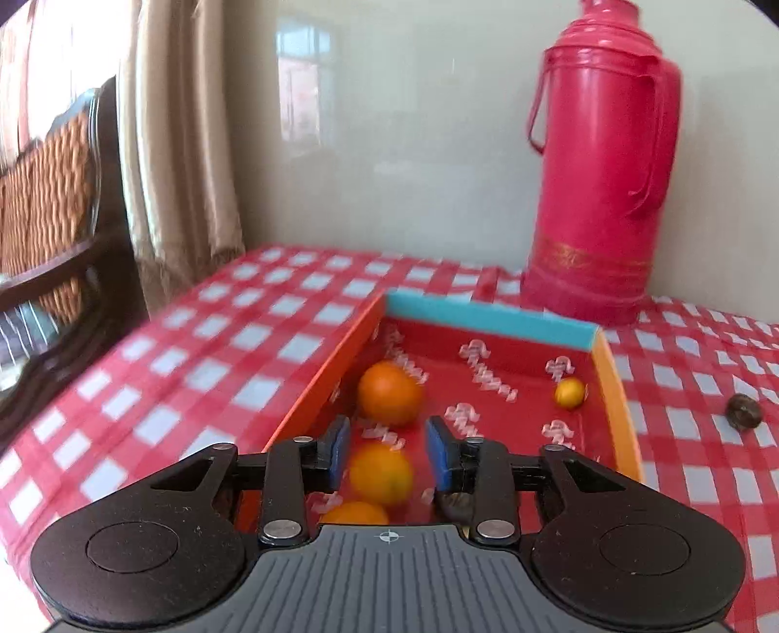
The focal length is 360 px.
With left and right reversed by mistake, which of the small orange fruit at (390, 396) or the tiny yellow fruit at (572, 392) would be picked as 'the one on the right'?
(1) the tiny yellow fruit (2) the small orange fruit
(2)
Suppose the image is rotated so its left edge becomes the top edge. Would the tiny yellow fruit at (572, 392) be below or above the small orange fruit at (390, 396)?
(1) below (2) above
(1)
